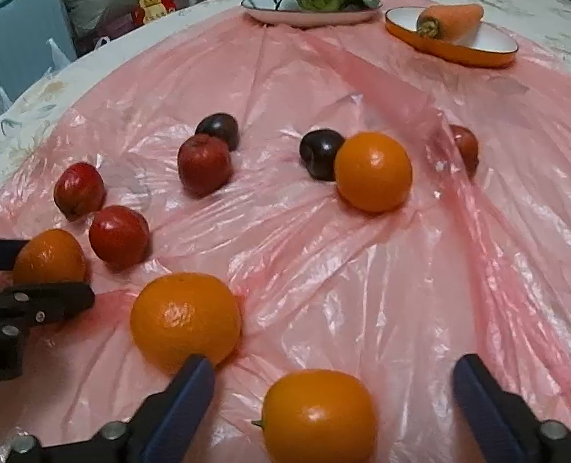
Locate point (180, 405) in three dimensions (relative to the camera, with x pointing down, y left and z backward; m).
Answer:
(0.047, 0.031, -0.086)

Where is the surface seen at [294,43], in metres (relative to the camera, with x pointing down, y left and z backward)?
(-0.188, -0.003, -0.316)

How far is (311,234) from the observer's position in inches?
6.45

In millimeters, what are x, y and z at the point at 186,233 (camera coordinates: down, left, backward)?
(1, 51, -175)

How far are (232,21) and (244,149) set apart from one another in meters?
0.30

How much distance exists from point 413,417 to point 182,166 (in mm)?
166

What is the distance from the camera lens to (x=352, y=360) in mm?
121

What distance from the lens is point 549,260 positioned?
0.14m

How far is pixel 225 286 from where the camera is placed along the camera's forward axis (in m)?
0.14

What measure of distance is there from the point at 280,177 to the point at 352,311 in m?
0.09

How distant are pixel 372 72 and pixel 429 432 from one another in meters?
0.26

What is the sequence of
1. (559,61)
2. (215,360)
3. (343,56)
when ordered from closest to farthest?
(215,360) < (343,56) < (559,61)

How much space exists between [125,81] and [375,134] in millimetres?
264

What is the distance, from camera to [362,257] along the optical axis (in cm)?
15.2

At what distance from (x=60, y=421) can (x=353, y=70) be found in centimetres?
30.1

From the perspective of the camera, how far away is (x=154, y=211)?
0.618ft

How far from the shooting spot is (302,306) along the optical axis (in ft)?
0.46

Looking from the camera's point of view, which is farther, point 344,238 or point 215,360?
point 344,238

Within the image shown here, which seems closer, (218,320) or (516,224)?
(218,320)

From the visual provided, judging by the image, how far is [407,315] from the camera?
131 millimetres

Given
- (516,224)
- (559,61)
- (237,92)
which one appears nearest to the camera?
(516,224)

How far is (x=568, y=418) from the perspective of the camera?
0.09 metres

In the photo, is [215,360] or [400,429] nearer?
[400,429]
